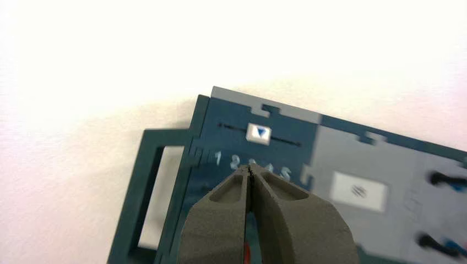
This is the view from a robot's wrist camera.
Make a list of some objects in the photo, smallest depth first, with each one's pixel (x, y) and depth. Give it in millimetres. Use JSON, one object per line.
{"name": "black cable", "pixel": [424, 240], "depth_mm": 208}
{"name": "blue gray task board", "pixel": [390, 189], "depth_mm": 211}
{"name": "black cable", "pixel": [435, 178], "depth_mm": 213}

